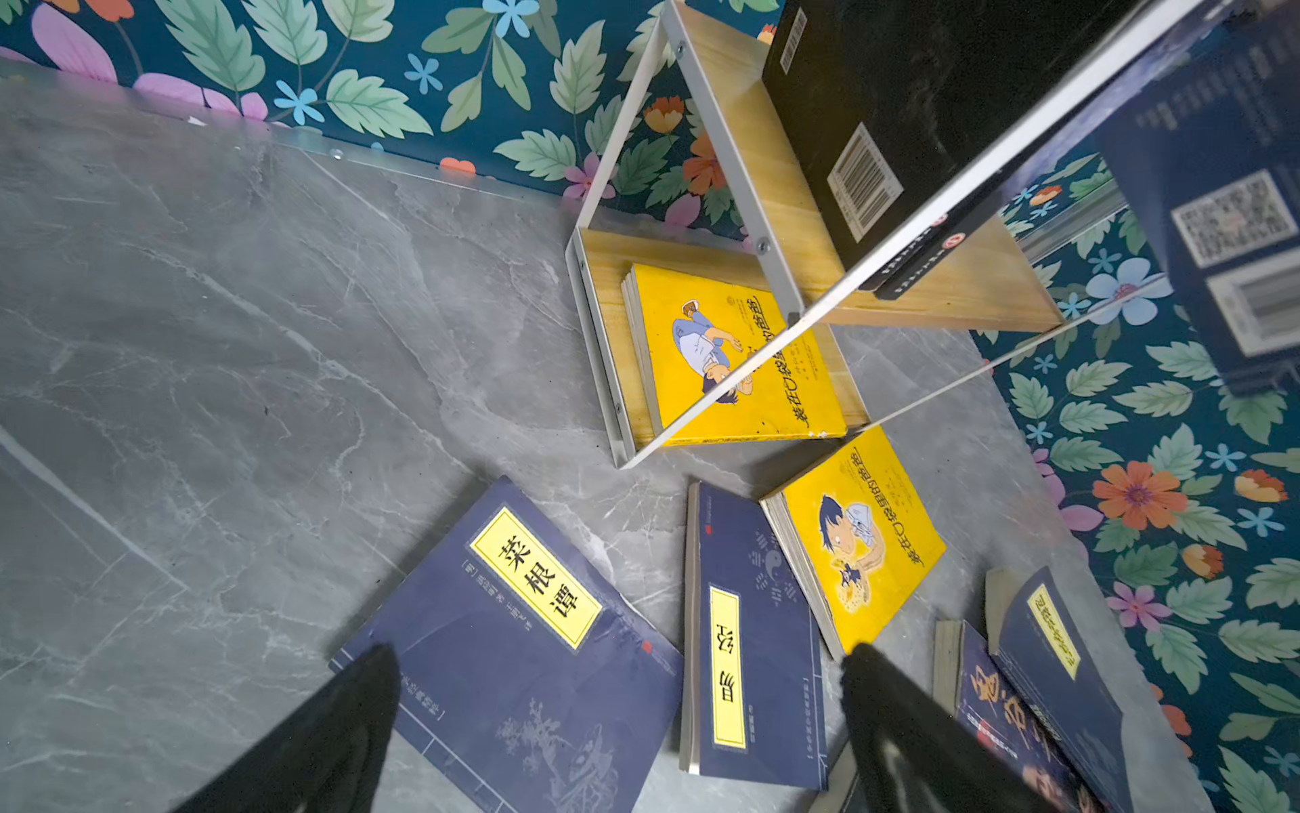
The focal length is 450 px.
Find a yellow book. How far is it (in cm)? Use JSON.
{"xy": [860, 540], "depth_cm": 42.6}
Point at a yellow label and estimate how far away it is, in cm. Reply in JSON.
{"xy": [512, 551], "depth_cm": 28.7}
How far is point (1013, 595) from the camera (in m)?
0.496
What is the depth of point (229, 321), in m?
0.288
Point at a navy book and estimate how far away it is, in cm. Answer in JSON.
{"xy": [539, 673], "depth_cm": 27.3}
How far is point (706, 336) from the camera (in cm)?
39.4
